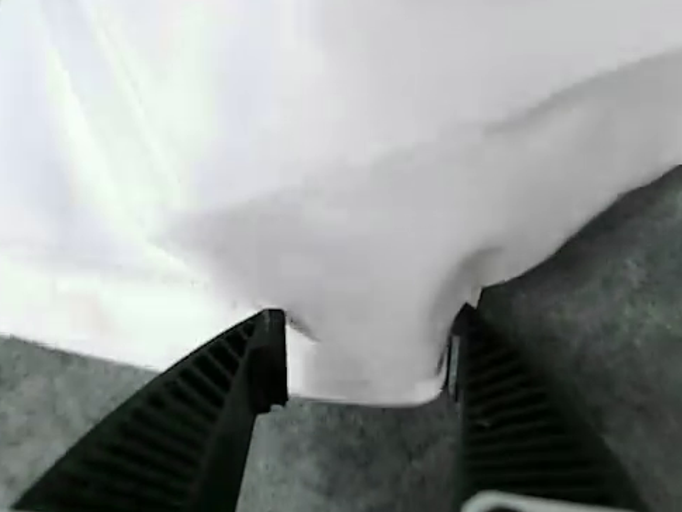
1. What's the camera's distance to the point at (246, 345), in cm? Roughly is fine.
12
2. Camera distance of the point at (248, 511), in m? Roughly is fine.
0.15
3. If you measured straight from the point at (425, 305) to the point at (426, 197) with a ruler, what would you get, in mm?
26
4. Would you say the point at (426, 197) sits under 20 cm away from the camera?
yes
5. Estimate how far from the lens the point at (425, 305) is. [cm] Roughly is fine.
13
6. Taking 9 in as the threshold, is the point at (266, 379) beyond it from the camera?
no
